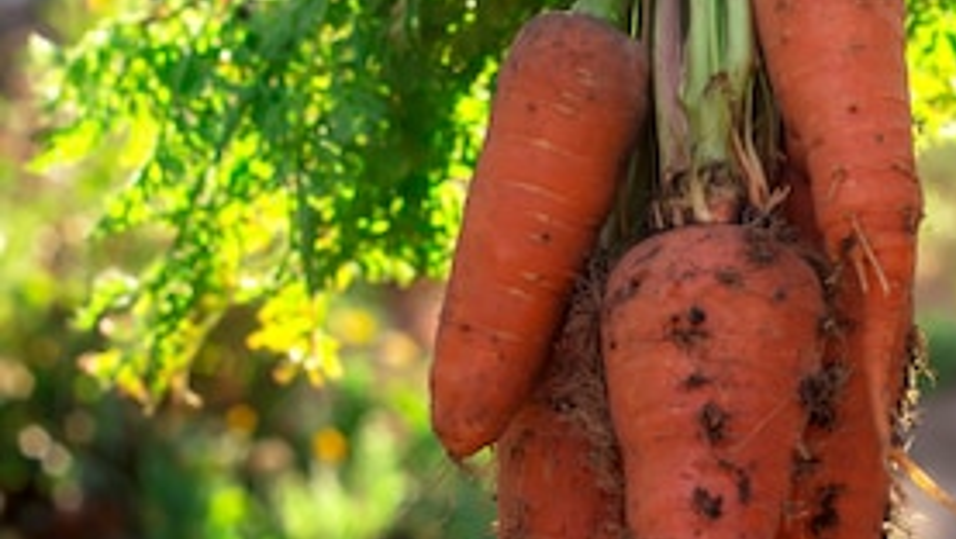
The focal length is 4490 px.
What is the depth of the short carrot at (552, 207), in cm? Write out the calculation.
Edge pixels: (598, 18), (451, 456)
True span ~ 9.4 cm
Span in pixels = sqrt((598 - 451)**2 + (456 - 18)**2) = 462 px
Distance from the camera = focal length * true span / span in pixels = 4490 * 9.4 / 462 = 91.4 cm
